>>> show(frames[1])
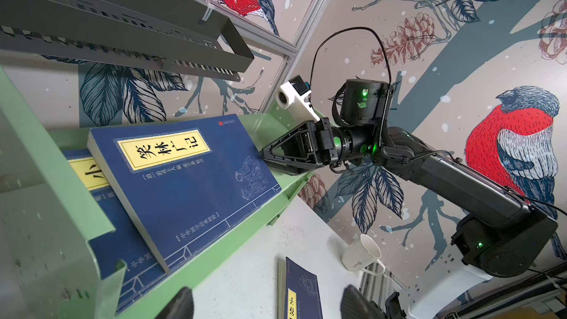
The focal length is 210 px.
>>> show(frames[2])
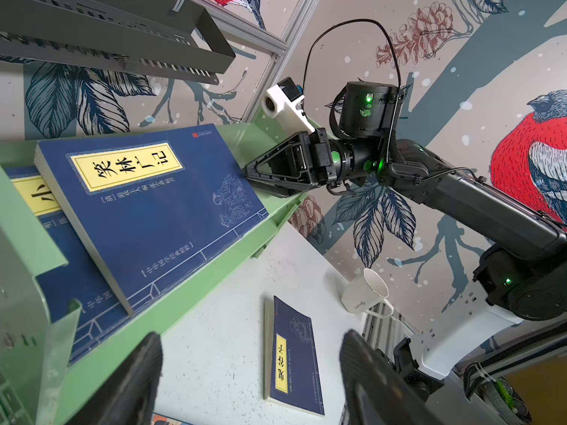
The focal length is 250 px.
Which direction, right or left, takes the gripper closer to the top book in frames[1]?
left
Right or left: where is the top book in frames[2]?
left
